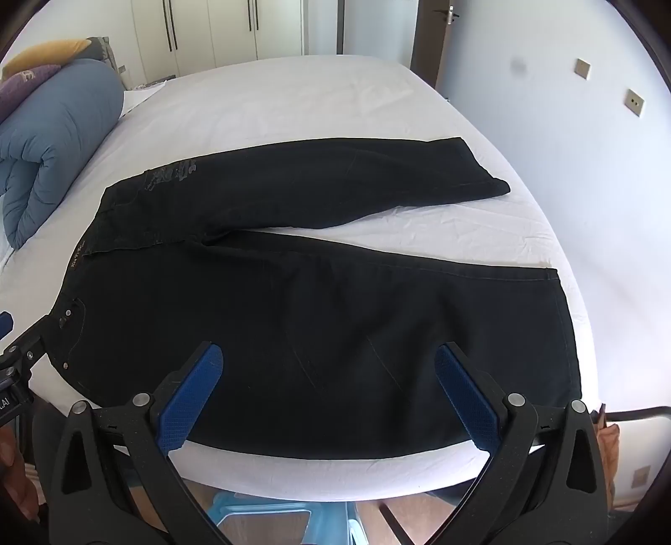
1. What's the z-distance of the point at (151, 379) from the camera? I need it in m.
approx. 0.239 m
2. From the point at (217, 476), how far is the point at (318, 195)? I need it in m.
approx. 0.416 m
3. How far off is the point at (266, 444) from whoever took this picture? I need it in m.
approx. 0.215 m
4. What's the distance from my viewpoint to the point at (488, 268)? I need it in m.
approx. 0.337 m
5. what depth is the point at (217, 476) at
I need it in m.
approx. 0.197 m
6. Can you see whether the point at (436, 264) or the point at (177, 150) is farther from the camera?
the point at (177, 150)
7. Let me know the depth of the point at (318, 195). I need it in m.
approx. 0.403 m
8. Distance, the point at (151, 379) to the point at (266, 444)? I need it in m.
approx. 0.161 m
